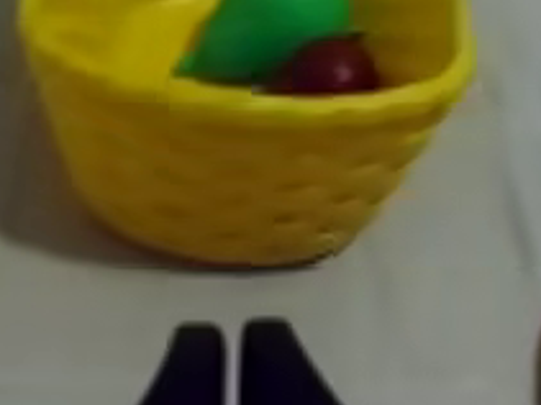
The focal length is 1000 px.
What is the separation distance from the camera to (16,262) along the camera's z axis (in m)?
0.427

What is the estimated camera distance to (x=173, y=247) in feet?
1.402

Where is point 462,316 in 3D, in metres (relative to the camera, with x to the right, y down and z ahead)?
(0.084, 0.051, 0.430)

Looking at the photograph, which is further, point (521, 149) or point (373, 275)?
point (521, 149)

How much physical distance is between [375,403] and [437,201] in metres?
0.124

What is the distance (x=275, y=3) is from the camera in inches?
19.42

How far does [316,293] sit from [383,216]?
60mm

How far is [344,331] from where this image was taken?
42.1cm

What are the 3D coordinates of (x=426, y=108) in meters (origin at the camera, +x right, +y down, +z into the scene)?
(0.059, -0.035, 0.373)

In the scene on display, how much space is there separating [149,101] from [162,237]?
90mm

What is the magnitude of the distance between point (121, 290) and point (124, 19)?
184mm

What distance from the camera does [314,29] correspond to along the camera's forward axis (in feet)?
1.617

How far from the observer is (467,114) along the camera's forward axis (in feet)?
1.735

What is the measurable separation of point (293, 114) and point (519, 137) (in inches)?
8.26

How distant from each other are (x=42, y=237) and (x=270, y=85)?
0.132 m

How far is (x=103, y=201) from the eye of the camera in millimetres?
420

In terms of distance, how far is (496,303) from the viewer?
43.7cm

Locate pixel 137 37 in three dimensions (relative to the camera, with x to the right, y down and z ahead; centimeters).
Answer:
(-7.3, -9.1, 53.9)

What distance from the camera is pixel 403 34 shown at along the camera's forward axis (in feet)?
1.553
